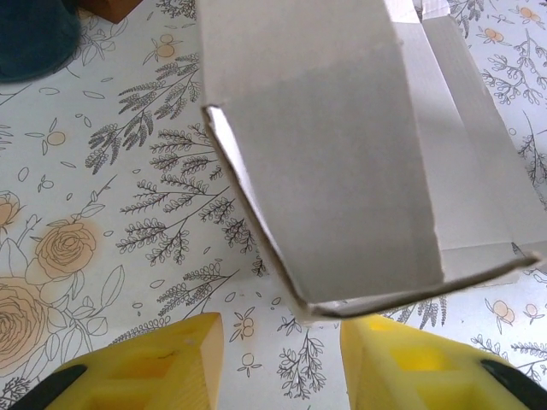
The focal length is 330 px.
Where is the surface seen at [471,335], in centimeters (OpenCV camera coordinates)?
(10.7, 7.2, 18.2)

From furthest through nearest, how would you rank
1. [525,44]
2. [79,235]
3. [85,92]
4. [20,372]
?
1. [525,44]
2. [85,92]
3. [79,235]
4. [20,372]

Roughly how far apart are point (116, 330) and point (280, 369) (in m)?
0.080

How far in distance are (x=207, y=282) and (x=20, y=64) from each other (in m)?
0.160

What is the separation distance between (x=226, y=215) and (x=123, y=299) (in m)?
0.066

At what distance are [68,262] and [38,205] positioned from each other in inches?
1.42

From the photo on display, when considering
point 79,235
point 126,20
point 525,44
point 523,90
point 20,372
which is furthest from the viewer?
point 525,44

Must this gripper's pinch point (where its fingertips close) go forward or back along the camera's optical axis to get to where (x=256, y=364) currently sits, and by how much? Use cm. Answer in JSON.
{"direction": "forward", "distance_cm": 6.5}

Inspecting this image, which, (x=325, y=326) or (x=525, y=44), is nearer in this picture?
(x=325, y=326)

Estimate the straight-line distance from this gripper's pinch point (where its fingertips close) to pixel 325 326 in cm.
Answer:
8.5

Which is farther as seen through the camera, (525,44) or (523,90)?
(525,44)

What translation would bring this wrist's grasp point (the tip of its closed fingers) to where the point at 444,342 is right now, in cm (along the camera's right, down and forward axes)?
(3.4, -0.5, -2.4)

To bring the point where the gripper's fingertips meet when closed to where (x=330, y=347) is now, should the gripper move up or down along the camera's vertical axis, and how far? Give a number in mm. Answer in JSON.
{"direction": "down", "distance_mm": 37}

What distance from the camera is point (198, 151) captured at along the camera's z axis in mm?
197

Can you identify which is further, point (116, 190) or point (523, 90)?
point (523, 90)

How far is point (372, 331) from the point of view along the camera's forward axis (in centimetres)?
7.6

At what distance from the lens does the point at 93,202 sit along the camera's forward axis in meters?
0.176

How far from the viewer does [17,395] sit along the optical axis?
140 millimetres

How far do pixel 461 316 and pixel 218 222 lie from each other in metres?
0.146

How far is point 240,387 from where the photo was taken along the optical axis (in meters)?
0.154

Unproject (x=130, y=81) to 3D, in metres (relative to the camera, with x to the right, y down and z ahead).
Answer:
(-0.092, -0.078, 0.208)

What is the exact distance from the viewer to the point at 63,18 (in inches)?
7.38

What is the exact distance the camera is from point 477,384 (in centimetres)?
5.6

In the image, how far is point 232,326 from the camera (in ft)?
0.538

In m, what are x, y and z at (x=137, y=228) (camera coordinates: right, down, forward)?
(-0.073, 0.012, 0.174)

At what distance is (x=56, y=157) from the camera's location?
0.181 meters

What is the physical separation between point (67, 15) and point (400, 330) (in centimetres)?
23.4
